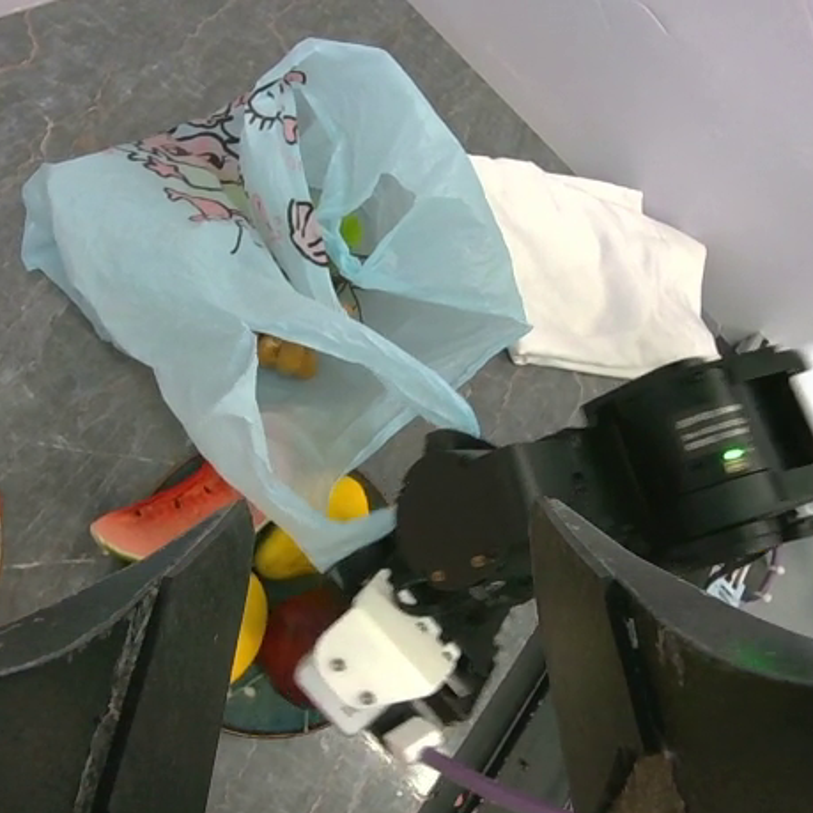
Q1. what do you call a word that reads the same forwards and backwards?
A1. a palindrome

Q2. Which way should the end effector shift to line up with the dark round plate at <263, 705>, left or right?
A2. left

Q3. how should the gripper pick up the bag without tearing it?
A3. gently, by the handles

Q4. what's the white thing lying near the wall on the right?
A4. a folded cloth

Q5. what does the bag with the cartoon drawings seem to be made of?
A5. thin plastic

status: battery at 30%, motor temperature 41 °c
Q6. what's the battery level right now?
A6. 30%

